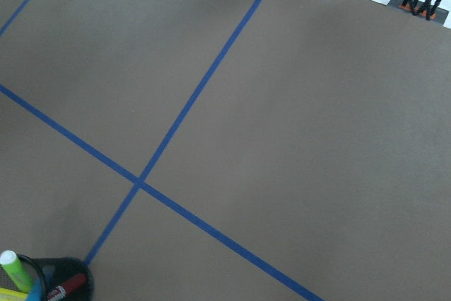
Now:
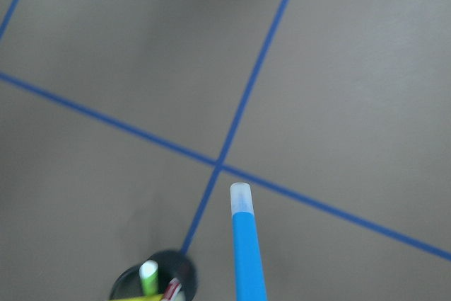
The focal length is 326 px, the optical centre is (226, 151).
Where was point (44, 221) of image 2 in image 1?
out of view
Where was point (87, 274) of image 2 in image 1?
out of view
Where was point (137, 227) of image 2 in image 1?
[50, 232]
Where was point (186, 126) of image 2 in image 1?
[118, 140]
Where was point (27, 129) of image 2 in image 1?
out of view
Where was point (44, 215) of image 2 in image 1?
out of view
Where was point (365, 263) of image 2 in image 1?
out of view
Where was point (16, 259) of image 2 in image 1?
out of view
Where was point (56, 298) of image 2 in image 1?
out of view
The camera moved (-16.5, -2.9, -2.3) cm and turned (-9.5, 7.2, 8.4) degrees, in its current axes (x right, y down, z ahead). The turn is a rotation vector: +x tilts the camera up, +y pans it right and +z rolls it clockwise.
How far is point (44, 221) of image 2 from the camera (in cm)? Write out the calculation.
Same point in image 1: out of view, so can't triangulate
Estimated depth: about 47.4 cm
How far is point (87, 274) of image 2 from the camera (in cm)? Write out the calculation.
Same point in image 1: out of view, so can't triangulate
Estimated depth: about 46.3 cm
